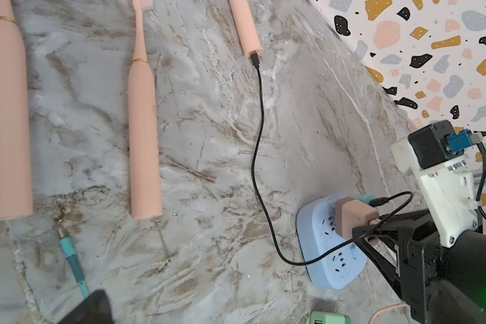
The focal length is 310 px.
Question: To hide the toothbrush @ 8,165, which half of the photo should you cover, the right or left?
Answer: left

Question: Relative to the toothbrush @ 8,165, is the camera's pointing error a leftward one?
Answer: no

